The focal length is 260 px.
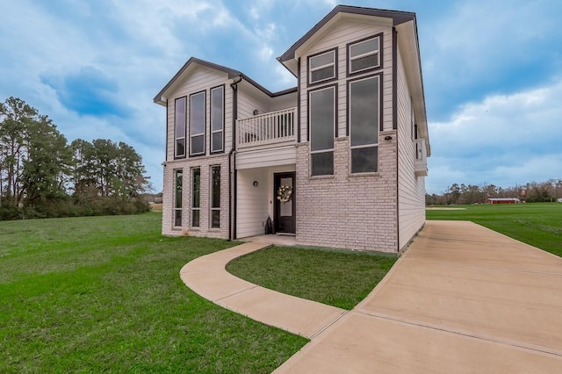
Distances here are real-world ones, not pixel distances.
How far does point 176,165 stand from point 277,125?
15.3ft

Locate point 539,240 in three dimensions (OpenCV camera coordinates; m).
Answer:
(9.32, 1.91, 9.41)

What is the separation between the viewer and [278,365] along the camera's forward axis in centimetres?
218

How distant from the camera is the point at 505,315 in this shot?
3.16 m

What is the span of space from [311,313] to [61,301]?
3.54 meters

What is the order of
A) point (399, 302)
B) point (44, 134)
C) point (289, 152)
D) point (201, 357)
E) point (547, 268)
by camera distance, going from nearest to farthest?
1. point (201, 357)
2. point (399, 302)
3. point (547, 268)
4. point (289, 152)
5. point (44, 134)

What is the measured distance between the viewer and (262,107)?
35.7 ft

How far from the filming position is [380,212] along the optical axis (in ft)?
21.5

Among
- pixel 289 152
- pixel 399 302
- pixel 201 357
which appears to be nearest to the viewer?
pixel 201 357

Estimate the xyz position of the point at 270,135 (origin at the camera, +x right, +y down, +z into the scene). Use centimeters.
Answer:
(-34, -175, 891)

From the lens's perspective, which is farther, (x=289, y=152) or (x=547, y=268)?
(x=289, y=152)

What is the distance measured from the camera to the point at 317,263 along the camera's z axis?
5.88 meters

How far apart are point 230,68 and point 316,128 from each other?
4024 millimetres

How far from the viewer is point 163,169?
428 inches

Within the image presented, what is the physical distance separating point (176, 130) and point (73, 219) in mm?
20451

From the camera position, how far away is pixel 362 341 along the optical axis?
8.34 ft

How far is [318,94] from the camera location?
7.60 meters

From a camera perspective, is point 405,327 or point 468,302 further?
point 468,302

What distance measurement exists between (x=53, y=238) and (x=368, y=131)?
13.7m

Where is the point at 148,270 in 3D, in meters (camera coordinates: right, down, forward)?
(-2.70, 1.72, 5.34)

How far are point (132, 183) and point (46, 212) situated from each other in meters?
13.7

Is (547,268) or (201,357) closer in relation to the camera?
(201,357)

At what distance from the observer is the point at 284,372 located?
206 centimetres
